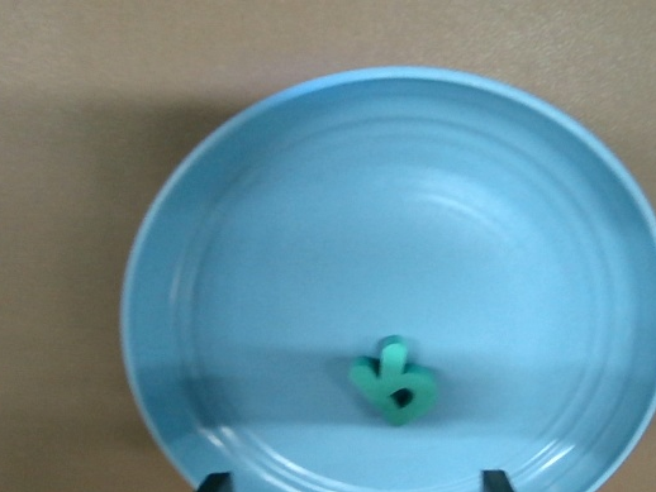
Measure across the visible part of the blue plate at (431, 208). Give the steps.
True size ≈ 19.2 cm
Edge pixels: (148, 423), (647, 206)
Apparent size = √((647 - 148)² + (423 - 206)²) = 544 px
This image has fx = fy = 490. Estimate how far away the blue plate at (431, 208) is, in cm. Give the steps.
Distance = focal length × true size / apparent size = 490 × 19.2 / 544 = 17.3 cm
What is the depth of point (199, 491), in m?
0.137
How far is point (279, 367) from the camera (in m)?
0.198
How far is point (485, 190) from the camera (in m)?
0.174
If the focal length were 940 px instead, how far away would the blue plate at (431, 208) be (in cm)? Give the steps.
Distance = focal length × true size / apparent size = 940 × 19.2 / 544 = 33.2 cm
